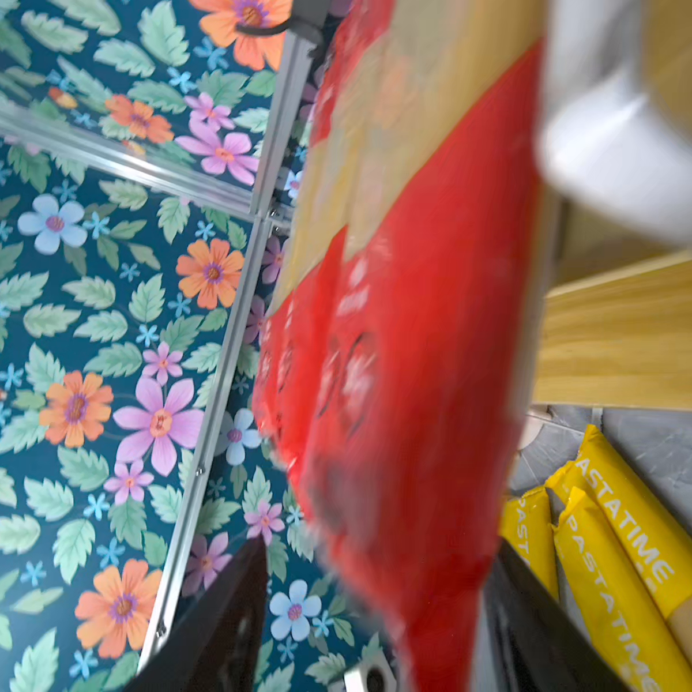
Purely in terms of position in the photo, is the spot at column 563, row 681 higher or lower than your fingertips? Lower
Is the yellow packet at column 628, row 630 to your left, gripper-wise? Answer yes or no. No
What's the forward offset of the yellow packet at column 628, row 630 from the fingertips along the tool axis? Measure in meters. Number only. 0.117
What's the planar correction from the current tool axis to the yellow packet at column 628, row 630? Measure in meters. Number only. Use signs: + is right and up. (0.213, -0.260)
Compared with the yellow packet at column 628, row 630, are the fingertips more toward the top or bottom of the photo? Top
